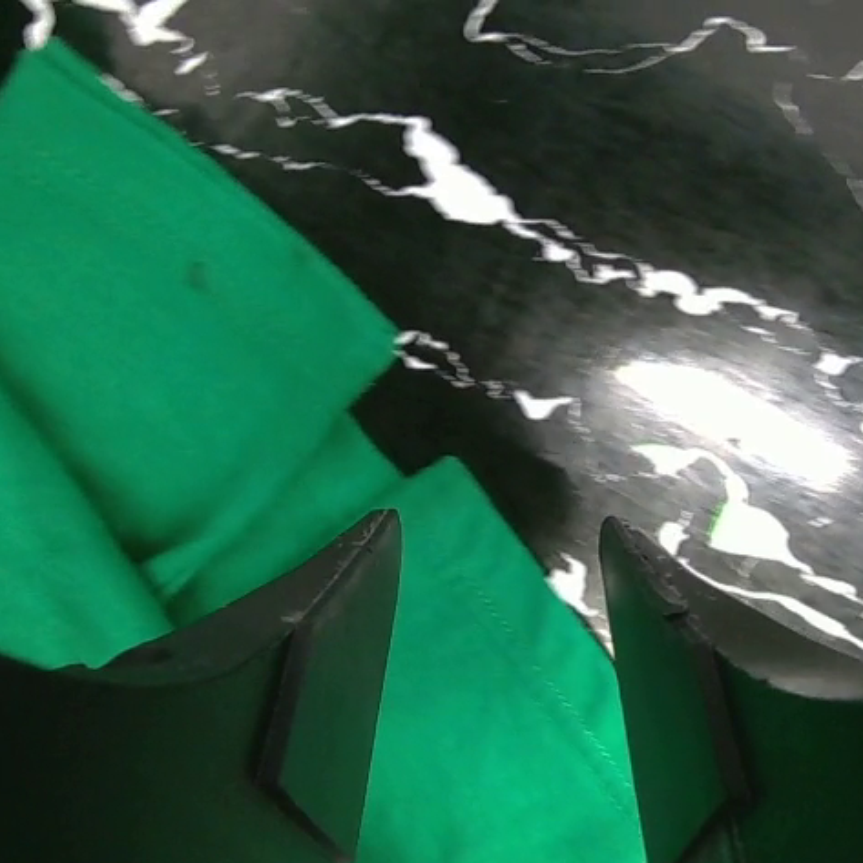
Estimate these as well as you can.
How far should the hand move laterally to line up with the green cloth at (152, 360)? Answer in centimetres.
Answer: Roughly 8 cm to the left for the green cloth at (152, 360).
Along the direction of approach, how far does the green cloth at (152, 360) lie ahead of the tips? Answer in centimetres.
Answer: 3 cm.
